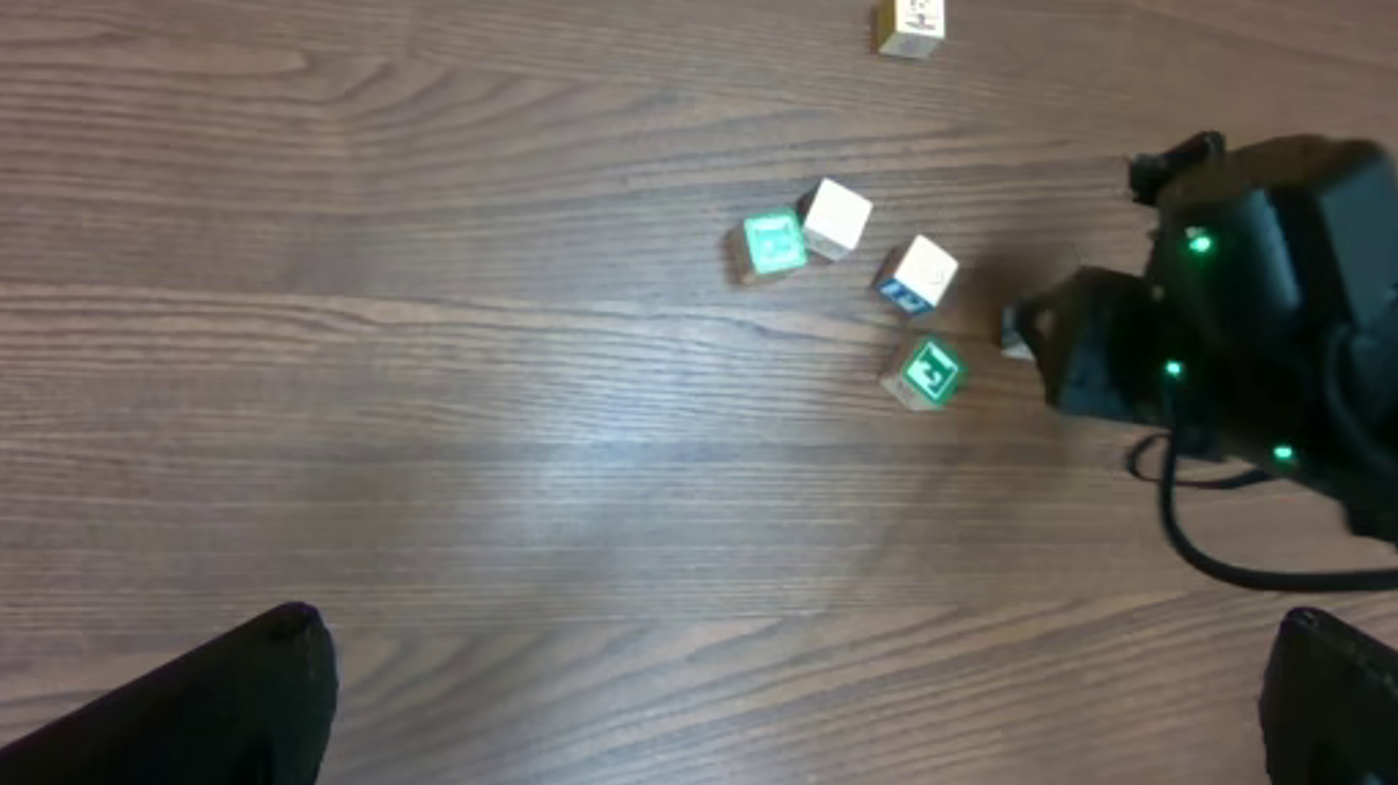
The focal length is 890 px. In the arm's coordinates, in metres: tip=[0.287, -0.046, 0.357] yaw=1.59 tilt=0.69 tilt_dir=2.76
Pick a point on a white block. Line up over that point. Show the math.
White block: pixel (920, 272)
Where the gripper would land: (555, 524)
Gap right in the image ≈ 0.184 m
Gap up in the image ≈ 0.136 m
Image right, in the arm's axes = (cos(yaw), sin(yaw)) = (cos(1.59), sin(1.59)) = (-0.019, 1.000)
Image up, in the arm's axes = (-sin(yaw), cos(yaw)) = (-1.000, -0.019)
Move = gap right * image right + gap up * image up = 0.184 * (-0.019, 1.000) + 0.136 * (-1.000, -0.019) = (-0.139, 0.181) m
Goal = tip + move = (0.287, -0.046) + (-0.139, 0.181) = (0.148, 0.135) m
Length of the move = sqrt((-0.139)^2 + 0.181^2) = 0.228 m
Lined up to begin with (within 0.02 m)? 0.228 >= 0.02, so no
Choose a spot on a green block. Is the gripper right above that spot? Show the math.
Green block: pixel (772, 228)
Where the gripper would land: (555, 524)
Gap right in the image ≈ 0.100 m
Gap up in the image ≈ 0.152 m
Image right, in the arm's axes = (cos(yaw), sin(yaw)) = (cos(1.59), sin(1.59)) = (-0.019, 1.000)
Image up, in the arm's axes = (-sin(yaw), cos(yaw)) = (-1.000, -0.019)
Move = gap right * image right + gap up * image up = 0.100 * (-0.019, 1.000) + 0.152 * (-1.000, -0.019) = (-0.154, 0.097) m
Goal = tip + move = (0.287, -0.046) + (-0.154, 0.097) = (0.133, 0.051) m
Length of the move = sqrt((-0.154)^2 + 0.097^2) = 0.182 m
Lined up (within 0.02 m)? 0.182 >= 0.02, so no
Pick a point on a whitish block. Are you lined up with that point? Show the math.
Whitish block: pixel (833, 211)
Where the gripper would land: (555, 524)
Gap right in the image ≈ 0.132 m
Gap up in the image ≈ 0.164 m
Image right, in the arm's axes = (cos(yaw), sin(yaw)) = (cos(1.59), sin(1.59)) = (-0.019, 1.000)
Image up, in the arm's axes = (-sin(yaw), cos(yaw)) = (-1.000, -0.019)
Move = gap right * image right + gap up * image up = 0.132 * (-0.019, 1.000) + 0.164 * (-1.000, -0.019) = (-0.167, 0.129) m
Goal = tip + move = (0.287, -0.046) + (-0.167, 0.129) = (0.120, 0.083) m
Length of the move = sqrt((-0.167)^2 + 0.129^2) = 0.211 m
Lined up (within 0.02 m)? 0.211 >= 0.02, so no
